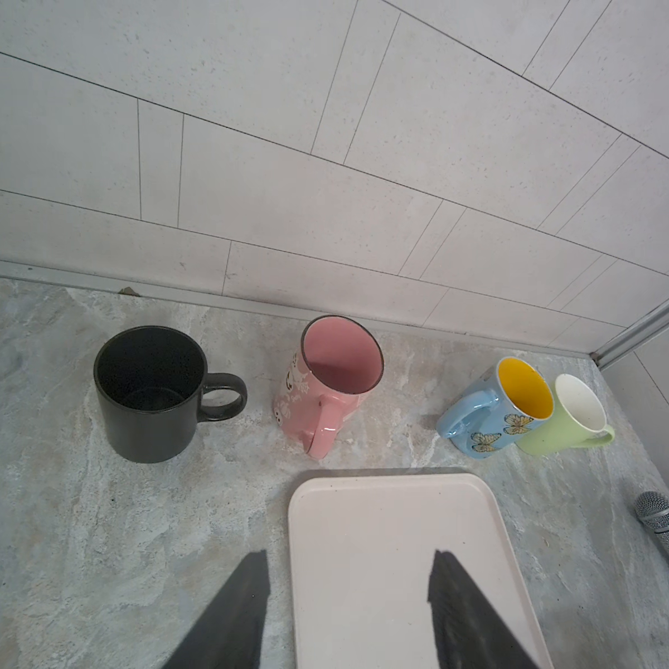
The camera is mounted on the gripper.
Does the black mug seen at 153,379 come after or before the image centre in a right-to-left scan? After.
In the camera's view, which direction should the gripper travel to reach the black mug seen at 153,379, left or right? Left.
